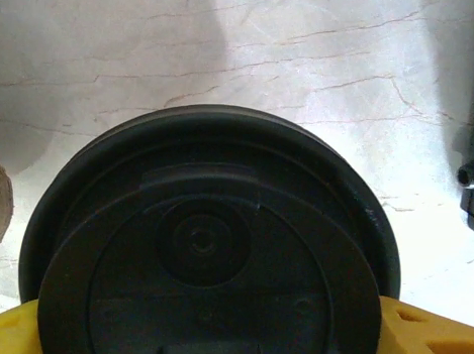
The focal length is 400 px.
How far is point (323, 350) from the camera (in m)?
0.079
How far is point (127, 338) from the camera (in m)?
0.079
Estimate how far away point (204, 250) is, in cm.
7.6
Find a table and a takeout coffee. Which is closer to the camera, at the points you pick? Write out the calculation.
Table: pixel (289, 43), depth ≈ 18.6 cm
Takeout coffee: pixel (206, 265), depth ≈ 7.6 cm
Compare the depths: 7.6 < 18.6
Answer: takeout coffee
